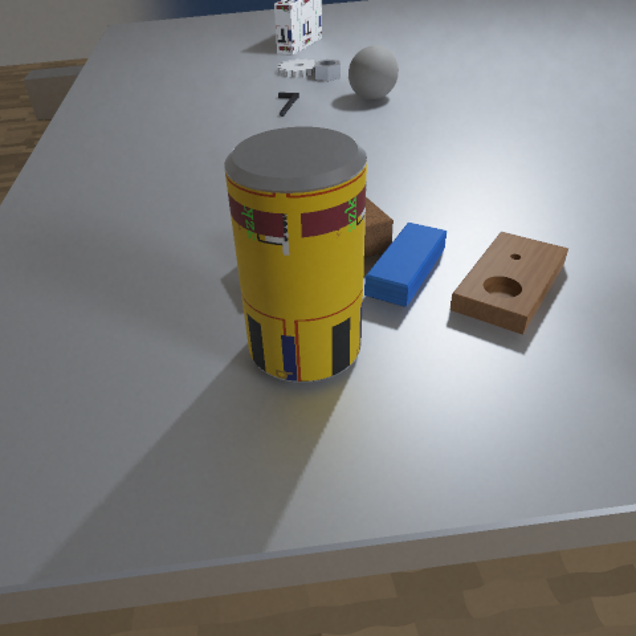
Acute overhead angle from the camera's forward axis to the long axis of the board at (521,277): 34°
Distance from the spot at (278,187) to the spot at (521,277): 193mm
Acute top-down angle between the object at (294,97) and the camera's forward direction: 14°
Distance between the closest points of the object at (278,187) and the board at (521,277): 63mm
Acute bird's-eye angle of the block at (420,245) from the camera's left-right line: 62°
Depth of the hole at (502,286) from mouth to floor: 7mm
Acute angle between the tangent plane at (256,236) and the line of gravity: 0°
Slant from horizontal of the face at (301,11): 90°
